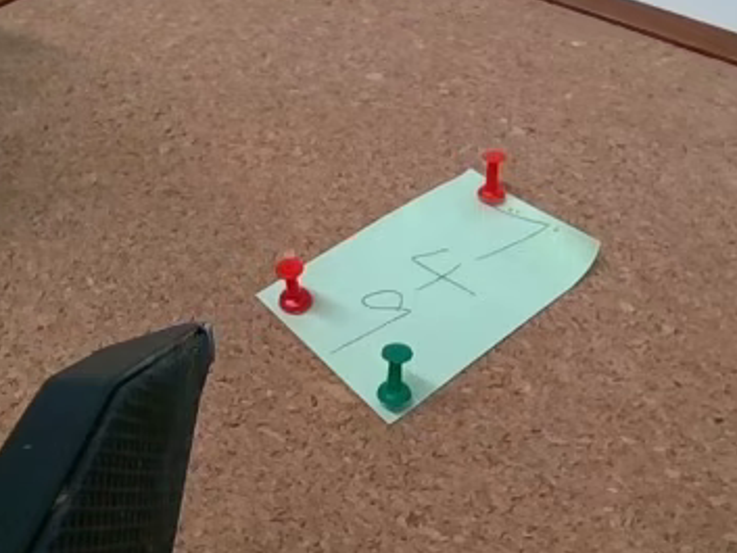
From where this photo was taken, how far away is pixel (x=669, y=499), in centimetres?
About 16.4 cm.
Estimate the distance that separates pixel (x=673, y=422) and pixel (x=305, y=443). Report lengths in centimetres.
About 8.0 cm.
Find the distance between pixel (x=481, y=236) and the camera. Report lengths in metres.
About 0.219 m.
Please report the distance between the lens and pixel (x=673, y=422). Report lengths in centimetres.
About 17.7 cm.
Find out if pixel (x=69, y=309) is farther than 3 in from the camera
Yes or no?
Yes.
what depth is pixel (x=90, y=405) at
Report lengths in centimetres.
About 7.6 cm.
